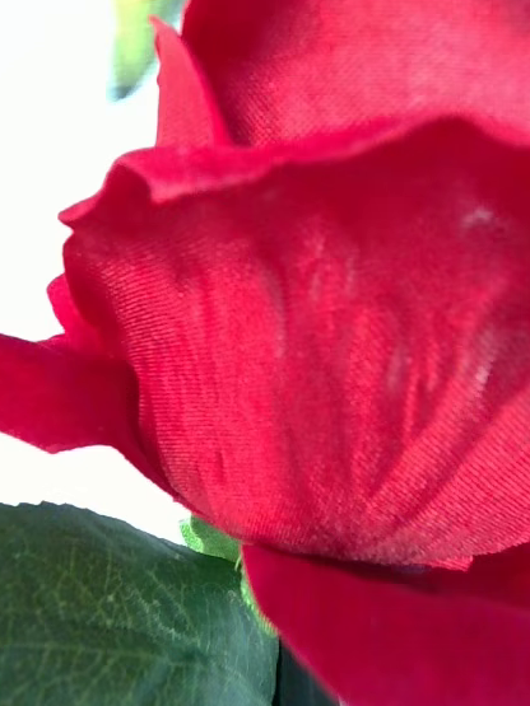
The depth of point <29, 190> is 8 in.
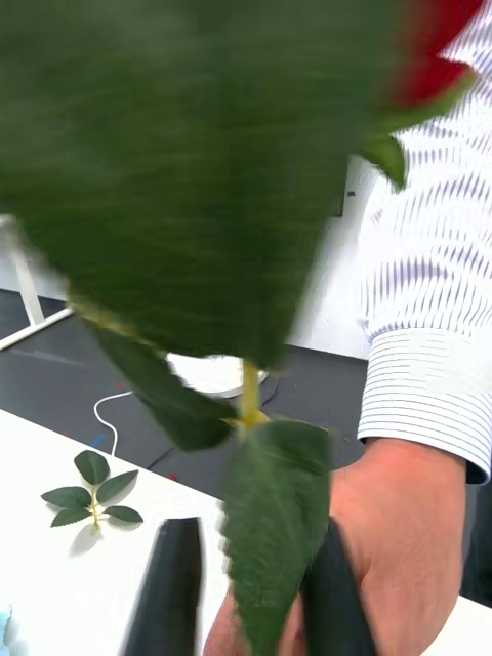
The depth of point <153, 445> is 63 in.
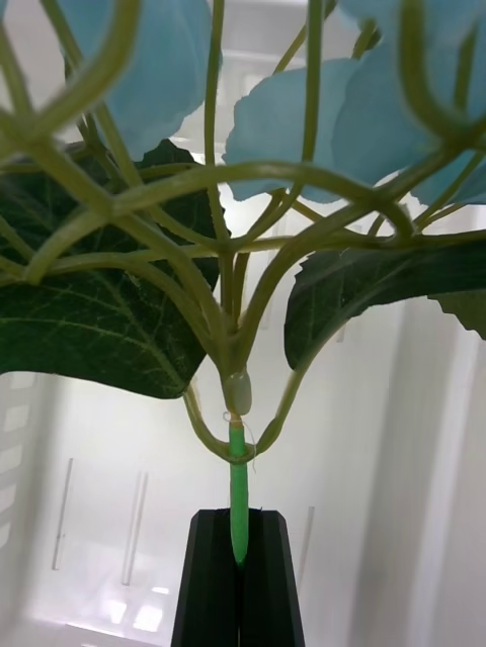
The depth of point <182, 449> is 10 in.
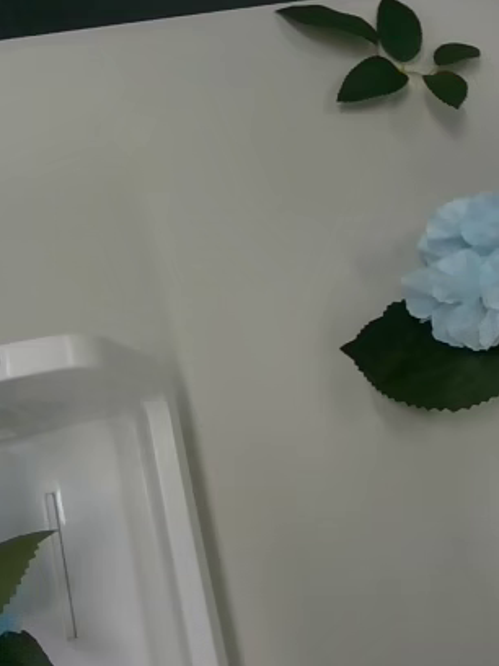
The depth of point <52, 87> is 16 in.
